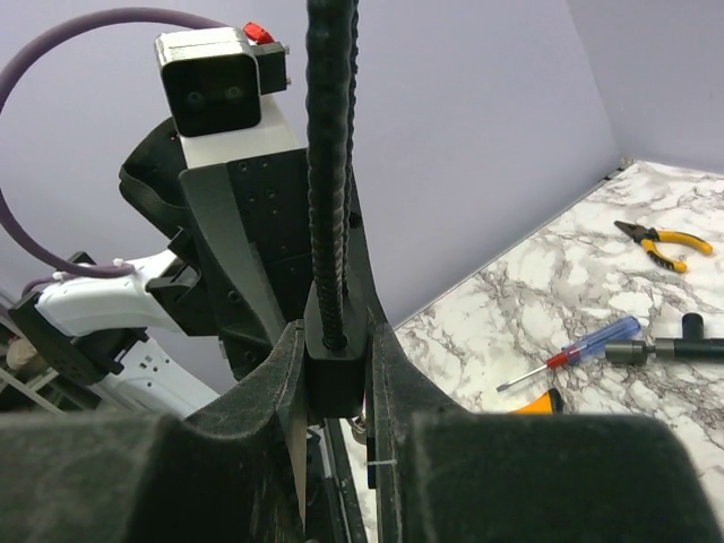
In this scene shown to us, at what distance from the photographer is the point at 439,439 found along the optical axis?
33 millimetres

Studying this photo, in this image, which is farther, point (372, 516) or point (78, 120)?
point (78, 120)

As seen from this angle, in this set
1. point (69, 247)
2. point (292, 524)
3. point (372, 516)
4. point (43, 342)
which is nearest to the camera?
point (292, 524)

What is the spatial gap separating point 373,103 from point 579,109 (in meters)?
0.39

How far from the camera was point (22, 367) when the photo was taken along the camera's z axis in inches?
83.84

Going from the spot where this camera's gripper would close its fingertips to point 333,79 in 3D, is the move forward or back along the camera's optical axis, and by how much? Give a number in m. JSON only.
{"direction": "back", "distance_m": 0.087}

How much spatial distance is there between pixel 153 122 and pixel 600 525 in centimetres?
73.9

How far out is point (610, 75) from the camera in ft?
2.50

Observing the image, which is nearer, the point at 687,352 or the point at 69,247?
the point at 687,352

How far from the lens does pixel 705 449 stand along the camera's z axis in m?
0.42

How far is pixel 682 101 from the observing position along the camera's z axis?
2.188 ft

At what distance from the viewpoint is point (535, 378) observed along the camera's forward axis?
1.917 feet

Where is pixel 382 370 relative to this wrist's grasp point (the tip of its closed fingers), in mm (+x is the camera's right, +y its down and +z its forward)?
(10, 2, -50)

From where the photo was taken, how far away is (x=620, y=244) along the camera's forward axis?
0.68 m

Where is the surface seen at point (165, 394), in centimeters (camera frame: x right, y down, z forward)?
(-23.3, 14.0, 51.5)

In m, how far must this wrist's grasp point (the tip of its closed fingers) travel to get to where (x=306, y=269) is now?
0.08

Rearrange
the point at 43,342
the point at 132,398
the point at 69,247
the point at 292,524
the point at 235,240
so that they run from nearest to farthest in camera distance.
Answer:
the point at 292,524 < the point at 235,240 < the point at 43,342 < the point at 132,398 < the point at 69,247

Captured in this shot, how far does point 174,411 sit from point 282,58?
0.45 meters

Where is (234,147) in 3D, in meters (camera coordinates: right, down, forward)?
(-0.064, -0.063, 0.218)

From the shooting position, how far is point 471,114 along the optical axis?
77.3 cm

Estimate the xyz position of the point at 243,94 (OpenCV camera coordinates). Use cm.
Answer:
(-5.7, -8.5, 20.7)

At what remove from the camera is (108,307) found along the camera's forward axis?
0.41 metres

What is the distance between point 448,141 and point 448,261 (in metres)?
0.23

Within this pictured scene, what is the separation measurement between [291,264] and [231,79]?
89 mm

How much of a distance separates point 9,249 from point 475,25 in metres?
0.81

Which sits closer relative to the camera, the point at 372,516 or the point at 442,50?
the point at 372,516

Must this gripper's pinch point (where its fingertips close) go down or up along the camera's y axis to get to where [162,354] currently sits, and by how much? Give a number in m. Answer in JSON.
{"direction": "down", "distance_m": 0.077}
